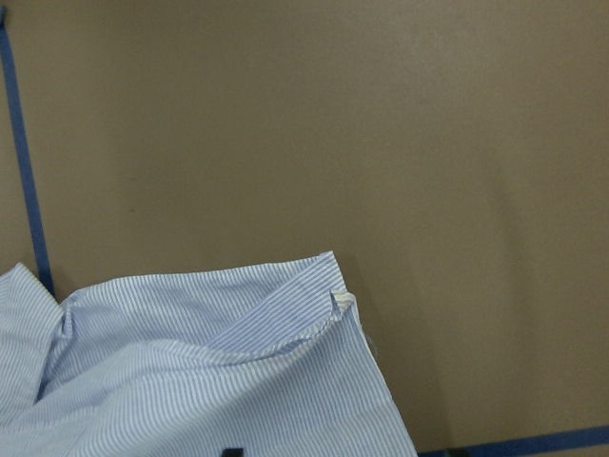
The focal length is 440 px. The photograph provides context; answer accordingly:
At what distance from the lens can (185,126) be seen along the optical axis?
0.944ft

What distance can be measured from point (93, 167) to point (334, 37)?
0.181 metres

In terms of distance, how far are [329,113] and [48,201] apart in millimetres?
202

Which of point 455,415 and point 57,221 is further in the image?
point 57,221

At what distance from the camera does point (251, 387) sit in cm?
24.9

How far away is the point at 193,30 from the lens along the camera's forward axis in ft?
0.952

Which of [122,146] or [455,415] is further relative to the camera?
[122,146]

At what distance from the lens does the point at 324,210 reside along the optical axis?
0.878ft

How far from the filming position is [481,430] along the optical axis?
247 millimetres

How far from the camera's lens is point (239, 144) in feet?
0.917

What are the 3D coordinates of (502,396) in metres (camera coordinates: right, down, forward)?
(0.111, 0.095, 0.246)

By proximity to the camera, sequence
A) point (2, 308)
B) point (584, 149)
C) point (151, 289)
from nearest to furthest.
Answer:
point (584, 149) → point (151, 289) → point (2, 308)

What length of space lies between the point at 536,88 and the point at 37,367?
0.361 m

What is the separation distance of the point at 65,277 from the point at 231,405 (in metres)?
0.146

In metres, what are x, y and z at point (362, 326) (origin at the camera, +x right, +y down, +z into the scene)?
(0.033, 0.059, 0.261)

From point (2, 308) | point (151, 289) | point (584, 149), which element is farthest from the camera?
point (2, 308)

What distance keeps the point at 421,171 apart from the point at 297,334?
4.76 inches

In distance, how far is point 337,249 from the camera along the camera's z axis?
0.870 ft

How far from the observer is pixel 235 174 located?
0.913 ft

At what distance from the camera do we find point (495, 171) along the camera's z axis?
25.2 cm

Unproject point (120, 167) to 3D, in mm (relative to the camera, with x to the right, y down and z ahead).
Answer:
(-124, -40, 295)

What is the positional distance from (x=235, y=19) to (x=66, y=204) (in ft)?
0.553

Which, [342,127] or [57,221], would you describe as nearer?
[342,127]
